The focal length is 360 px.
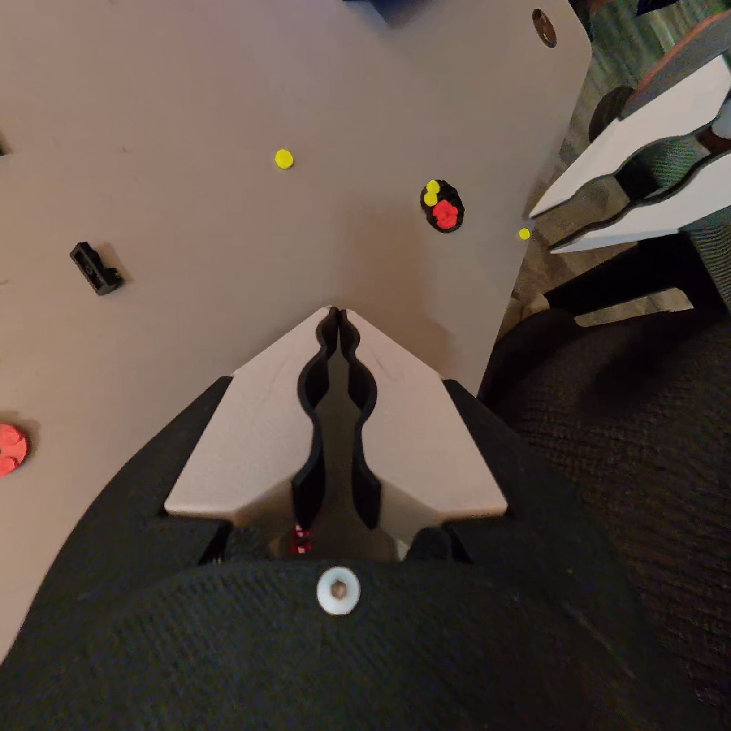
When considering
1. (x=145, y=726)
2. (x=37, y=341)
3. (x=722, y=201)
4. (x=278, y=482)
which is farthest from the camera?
(x=722, y=201)

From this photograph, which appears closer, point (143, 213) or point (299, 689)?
point (299, 689)

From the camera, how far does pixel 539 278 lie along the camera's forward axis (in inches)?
60.21

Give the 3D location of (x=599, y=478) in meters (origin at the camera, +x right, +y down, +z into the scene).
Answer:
(0.106, 0.051, 0.177)

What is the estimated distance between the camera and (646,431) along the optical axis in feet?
0.606

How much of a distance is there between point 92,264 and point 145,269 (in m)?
0.018

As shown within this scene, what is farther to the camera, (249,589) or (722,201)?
(722,201)

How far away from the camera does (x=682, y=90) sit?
7.06 inches

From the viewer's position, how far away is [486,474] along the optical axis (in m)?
0.074

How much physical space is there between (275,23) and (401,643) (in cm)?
23.9

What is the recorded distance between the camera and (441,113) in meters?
0.224

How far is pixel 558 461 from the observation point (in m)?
0.189

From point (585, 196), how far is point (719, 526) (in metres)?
2.074

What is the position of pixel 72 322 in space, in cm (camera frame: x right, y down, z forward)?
(-9.7, -1.5, 11.3)

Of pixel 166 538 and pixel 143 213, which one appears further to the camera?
pixel 143 213

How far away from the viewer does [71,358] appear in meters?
0.112

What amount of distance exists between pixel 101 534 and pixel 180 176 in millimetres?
132

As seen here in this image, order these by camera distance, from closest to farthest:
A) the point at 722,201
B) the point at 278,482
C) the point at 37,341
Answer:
1. the point at 278,482
2. the point at 37,341
3. the point at 722,201

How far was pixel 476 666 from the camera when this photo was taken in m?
0.047

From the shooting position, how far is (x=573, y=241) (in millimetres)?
238

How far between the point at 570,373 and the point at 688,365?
5.4 cm

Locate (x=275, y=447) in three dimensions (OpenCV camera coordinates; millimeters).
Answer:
(-20, 17, 76)

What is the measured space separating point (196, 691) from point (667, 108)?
0.279 m
